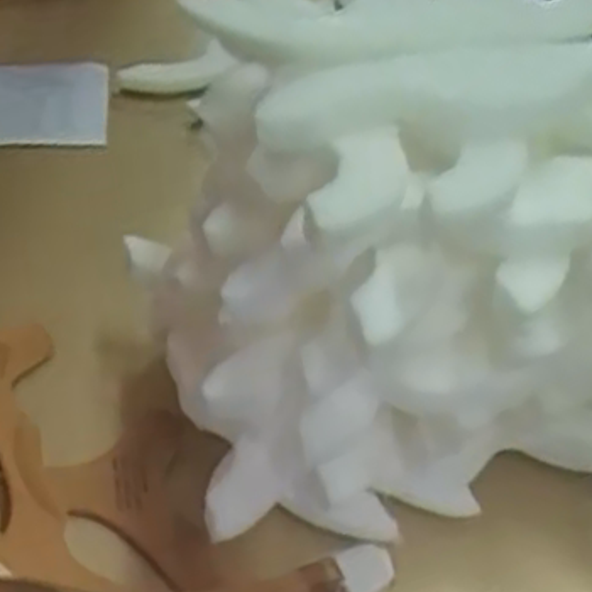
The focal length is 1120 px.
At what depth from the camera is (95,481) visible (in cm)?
52.3

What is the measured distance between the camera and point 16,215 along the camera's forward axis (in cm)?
75.7

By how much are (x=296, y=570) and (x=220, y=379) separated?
9.1 centimetres

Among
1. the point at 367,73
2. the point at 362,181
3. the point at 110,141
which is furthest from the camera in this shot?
the point at 110,141

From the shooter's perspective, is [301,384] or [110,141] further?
[110,141]

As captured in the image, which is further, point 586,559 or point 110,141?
point 110,141

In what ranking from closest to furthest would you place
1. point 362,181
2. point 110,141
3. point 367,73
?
point 362,181 < point 367,73 < point 110,141

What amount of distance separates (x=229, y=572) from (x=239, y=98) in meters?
0.213

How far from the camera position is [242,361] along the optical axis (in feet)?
1.549

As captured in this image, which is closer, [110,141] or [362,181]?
[362,181]

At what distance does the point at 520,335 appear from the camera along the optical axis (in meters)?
0.464

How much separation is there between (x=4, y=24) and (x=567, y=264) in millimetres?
595

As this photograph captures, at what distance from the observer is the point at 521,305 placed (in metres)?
0.456

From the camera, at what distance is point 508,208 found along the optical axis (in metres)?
0.449

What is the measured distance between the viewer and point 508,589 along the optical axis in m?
0.504

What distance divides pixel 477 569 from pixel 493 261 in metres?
0.148

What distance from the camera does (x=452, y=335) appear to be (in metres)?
0.477

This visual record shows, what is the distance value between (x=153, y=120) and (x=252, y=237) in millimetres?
335

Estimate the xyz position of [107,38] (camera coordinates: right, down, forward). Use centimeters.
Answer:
(-16.1, -21.7, 97.4)

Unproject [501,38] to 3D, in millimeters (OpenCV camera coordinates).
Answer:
(90, -112, 521)

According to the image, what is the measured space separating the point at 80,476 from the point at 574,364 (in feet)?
0.762

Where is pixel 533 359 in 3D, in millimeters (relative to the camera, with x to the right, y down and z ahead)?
(99, 27, 476)

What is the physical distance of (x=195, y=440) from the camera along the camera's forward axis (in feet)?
1.772
